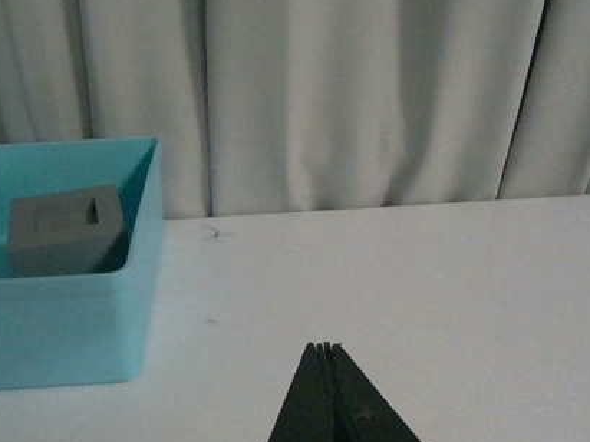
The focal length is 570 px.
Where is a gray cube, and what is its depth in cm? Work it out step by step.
Location: (71, 231)
Endpoints: (7, 238), (123, 226)
Apparent span = √((123 − 7)² + (238 − 226)²) = 117 px
Physical span ≈ 8.8 cm
Depth = focal length × physical span ÷ apparent span = 570 × 8.8 ÷ 117 = 42.9 cm
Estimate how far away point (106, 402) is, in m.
0.407
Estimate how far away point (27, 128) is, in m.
0.555
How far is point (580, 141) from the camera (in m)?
0.599
